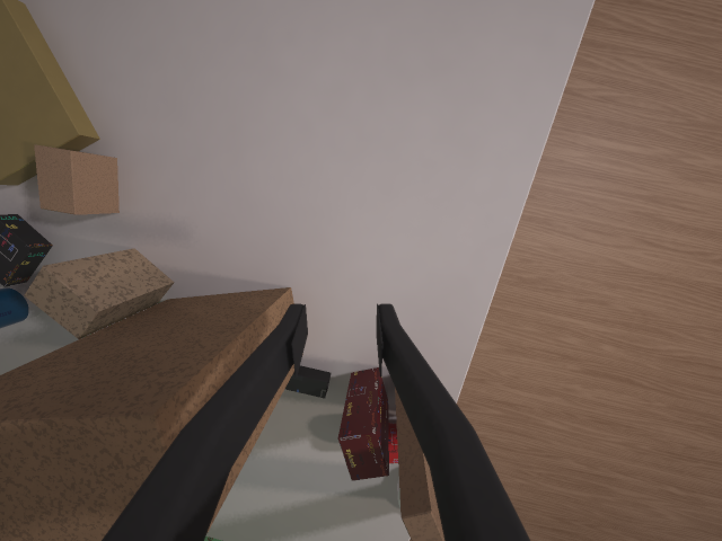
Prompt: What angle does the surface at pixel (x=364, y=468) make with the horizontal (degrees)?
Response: 0°.

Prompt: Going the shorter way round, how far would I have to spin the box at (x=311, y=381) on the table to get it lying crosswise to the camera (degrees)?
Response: 12°.

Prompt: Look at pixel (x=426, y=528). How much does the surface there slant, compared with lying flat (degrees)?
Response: 0°.

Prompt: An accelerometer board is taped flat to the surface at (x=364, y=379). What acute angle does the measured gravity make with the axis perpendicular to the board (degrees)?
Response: 90°.

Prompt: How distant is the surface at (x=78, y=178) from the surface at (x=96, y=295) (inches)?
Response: 4.8 inches.

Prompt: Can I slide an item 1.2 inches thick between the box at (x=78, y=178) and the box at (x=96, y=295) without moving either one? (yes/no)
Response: Yes.

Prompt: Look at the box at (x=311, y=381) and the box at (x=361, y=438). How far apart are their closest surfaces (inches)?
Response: 1.0 inches.

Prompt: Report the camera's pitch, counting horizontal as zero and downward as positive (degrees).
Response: 76°.

